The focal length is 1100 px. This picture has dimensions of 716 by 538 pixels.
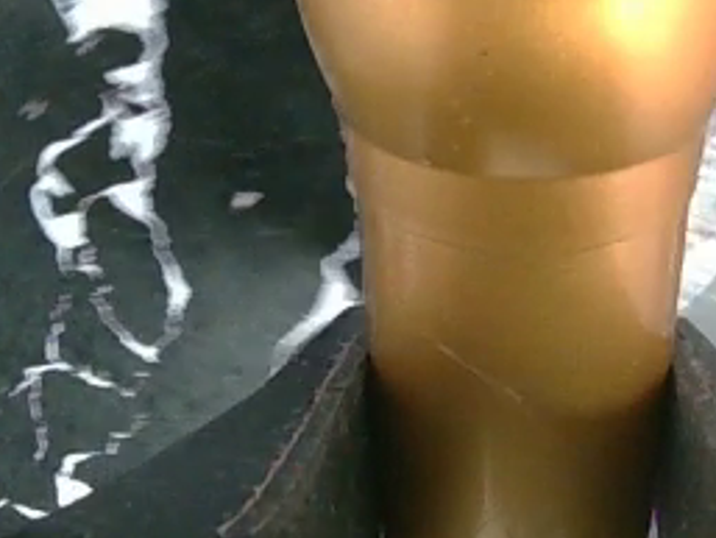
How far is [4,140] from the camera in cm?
18.4

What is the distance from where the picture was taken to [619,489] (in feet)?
0.405

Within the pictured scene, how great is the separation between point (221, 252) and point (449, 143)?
0.327 feet

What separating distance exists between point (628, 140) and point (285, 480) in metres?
0.042

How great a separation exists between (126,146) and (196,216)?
1.6 centimetres

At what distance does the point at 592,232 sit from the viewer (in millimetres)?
103

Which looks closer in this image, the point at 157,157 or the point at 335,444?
the point at 335,444

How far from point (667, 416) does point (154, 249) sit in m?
0.101

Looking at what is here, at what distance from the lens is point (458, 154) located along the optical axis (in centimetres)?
9.9

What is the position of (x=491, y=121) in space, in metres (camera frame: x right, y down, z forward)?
(0.012, -0.013, 0.096)

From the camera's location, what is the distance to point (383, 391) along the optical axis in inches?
4.90

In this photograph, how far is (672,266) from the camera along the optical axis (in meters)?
0.113

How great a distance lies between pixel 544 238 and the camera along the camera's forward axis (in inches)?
4.07

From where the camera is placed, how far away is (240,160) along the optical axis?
0.186m

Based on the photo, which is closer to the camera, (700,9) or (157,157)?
(700,9)

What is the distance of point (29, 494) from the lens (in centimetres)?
21.2

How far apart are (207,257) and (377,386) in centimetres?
7.5

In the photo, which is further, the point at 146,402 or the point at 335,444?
the point at 146,402

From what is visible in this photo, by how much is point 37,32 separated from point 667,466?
0.117m

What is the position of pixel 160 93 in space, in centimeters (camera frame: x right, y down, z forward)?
(-3.1, -2.8, 18.1)

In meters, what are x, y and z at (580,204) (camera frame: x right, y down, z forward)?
(0.021, -0.006, 0.101)
